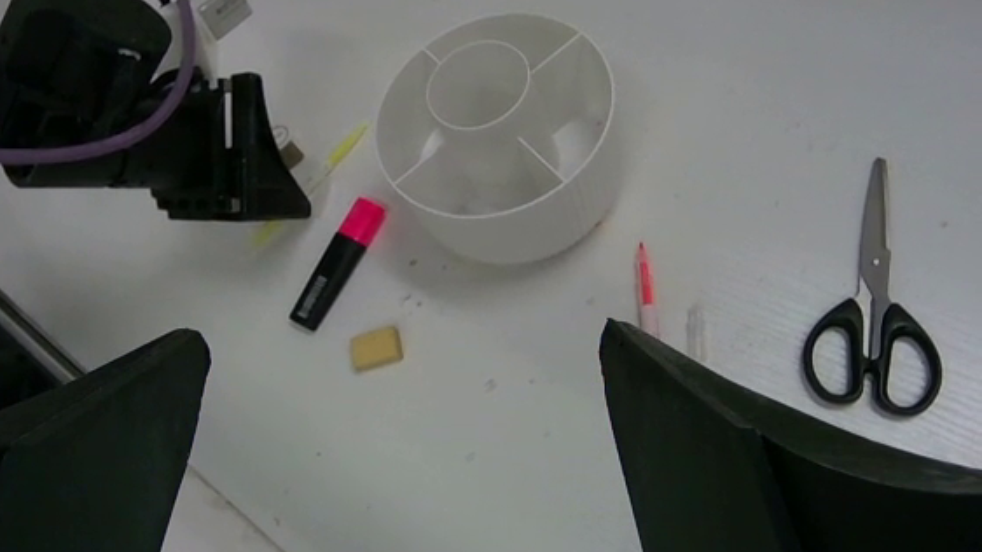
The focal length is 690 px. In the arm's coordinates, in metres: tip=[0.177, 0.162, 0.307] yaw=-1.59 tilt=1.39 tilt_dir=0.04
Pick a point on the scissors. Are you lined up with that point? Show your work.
Scissors: pixel (890, 324)
Going straight down, the gripper lands at: (589, 518)
Error right in the picture ≈ 0.174 m
Error up in the picture ≈ 0.087 m
Picture right, in the arm's axes = (cos(yaw), sin(yaw)) = (cos(-1.59), sin(-1.59)) = (-0.019, -1.000)
Picture up, in the arm's axes = (-sin(yaw), cos(yaw)) = (1.000, -0.019)
Move = error right * picture right + error up * picture up = 0.174 * (-0.019, -1.000) + 0.087 * (1.000, -0.019) = (0.084, -0.176) m
Goal = tip + move = (0.177, 0.162) + (0.084, -0.176) = (0.261, -0.014) m
Length of the move = sqrt(0.084^2 + (-0.176)^2) = 0.195 m
Lined up (within 0.02 m)? 0.195 >= 0.02, so no
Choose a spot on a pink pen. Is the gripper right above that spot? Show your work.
Pink pen: pixel (645, 282)
Going straight down, the gripper lands at: (589, 518)
Error right in the picture ≈ 0.052 m
Error up in the picture ≈ 0.135 m
Picture right, in the arm's axes = (cos(yaw), sin(yaw)) = (cos(-1.59), sin(-1.59)) = (-0.019, -1.000)
Picture up, in the arm's axes = (-sin(yaw), cos(yaw)) = (1.000, -0.019)
Move = error right * picture right + error up * picture up = 0.052 * (-0.019, -1.000) + 0.135 * (1.000, -0.019) = (0.134, -0.055) m
Goal = tip + move = (0.177, 0.162) + (0.134, -0.055) = (0.311, 0.107) m
Length of the move = sqrt(0.134^2 + (-0.055)^2) = 0.145 m
Lined up (within 0.02 m)? 0.145 >= 0.02, so no
